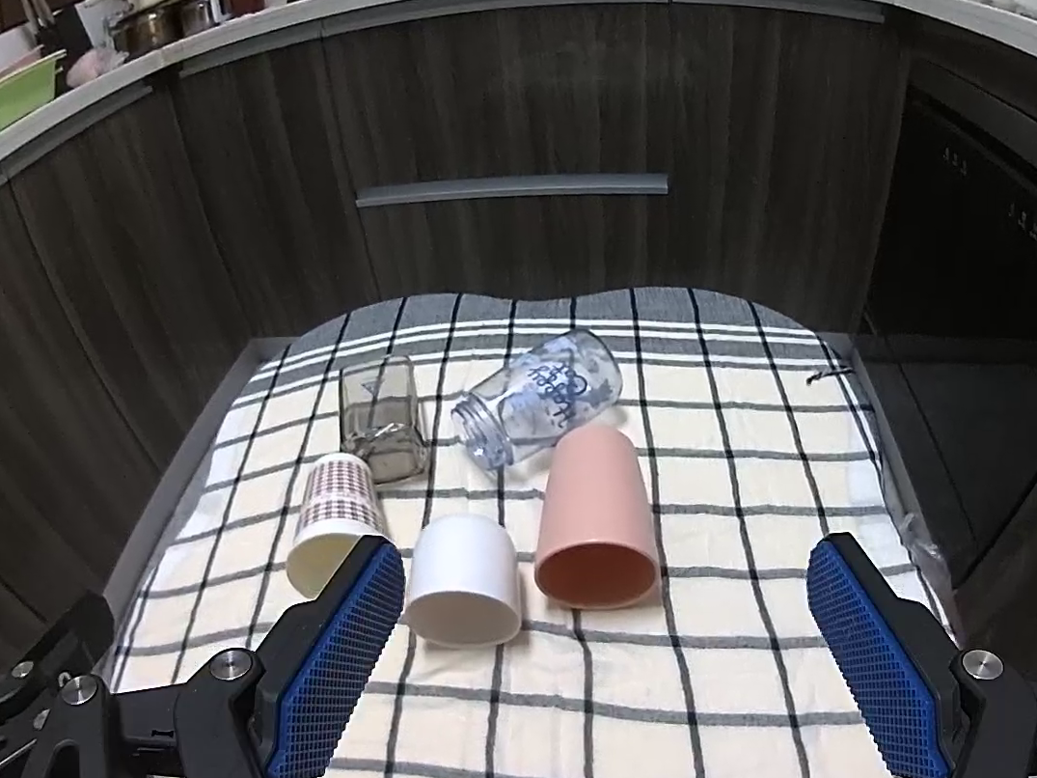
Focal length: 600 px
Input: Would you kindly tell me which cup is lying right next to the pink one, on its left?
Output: The plain white cup is lying just to the left of the pink cup.
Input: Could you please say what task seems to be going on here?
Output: The gripper seems to be getting ready to pick up or sort the items lying in front of it.
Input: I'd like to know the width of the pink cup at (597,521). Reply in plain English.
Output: Best guess: 0.068 m.
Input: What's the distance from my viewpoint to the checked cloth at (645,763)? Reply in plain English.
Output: Somewhere near 0.284 m.
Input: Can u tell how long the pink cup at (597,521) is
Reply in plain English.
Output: Around 0.124 m long.
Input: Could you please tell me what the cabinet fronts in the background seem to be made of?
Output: They seem to be made of dark wood or a wood-grain laminate.
